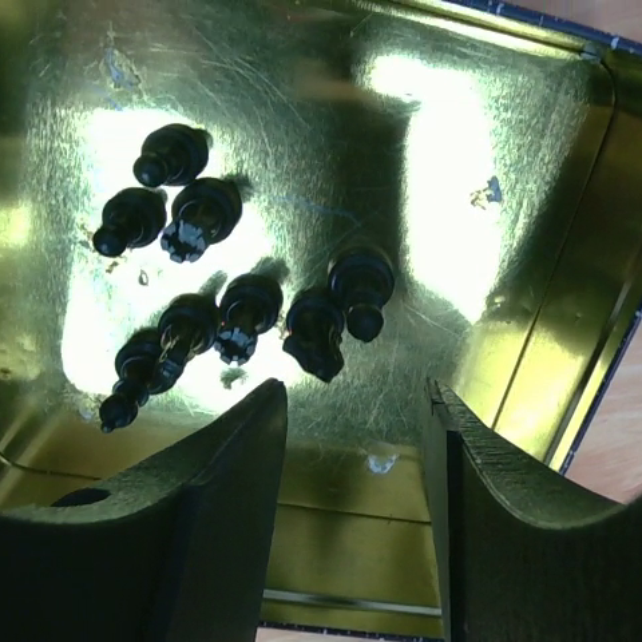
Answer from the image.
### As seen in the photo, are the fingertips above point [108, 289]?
No.

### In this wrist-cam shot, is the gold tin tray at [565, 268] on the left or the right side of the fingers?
Right.

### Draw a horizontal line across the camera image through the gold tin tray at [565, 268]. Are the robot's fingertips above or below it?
Below.

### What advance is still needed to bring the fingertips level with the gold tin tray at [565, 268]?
Approx. 0.041 metres.

